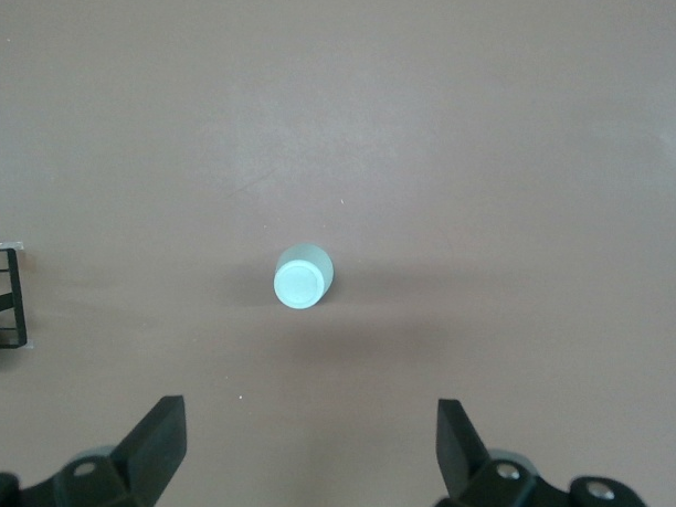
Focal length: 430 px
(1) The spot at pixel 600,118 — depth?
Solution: about 53.5 centimetres
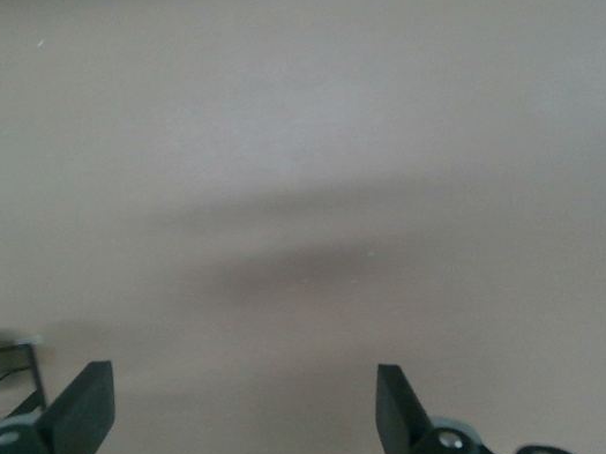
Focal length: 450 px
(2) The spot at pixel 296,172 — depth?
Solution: about 52.0 centimetres
